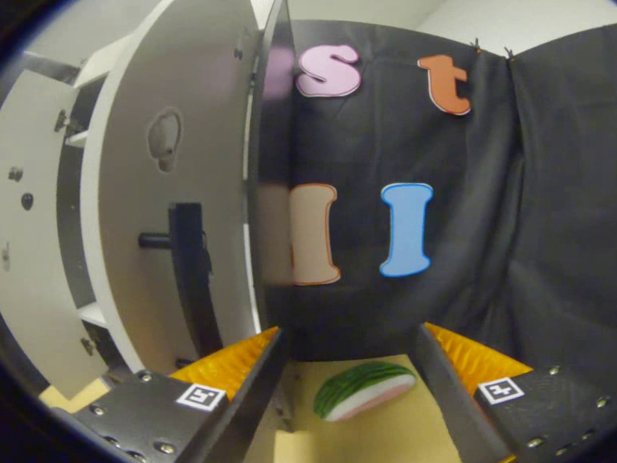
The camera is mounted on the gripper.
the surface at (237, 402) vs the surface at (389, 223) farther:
surface at (389, 223)
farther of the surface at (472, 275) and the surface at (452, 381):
surface at (472, 275)
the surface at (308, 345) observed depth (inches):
29.1
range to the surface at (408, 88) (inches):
23.8
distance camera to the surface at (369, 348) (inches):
28.9
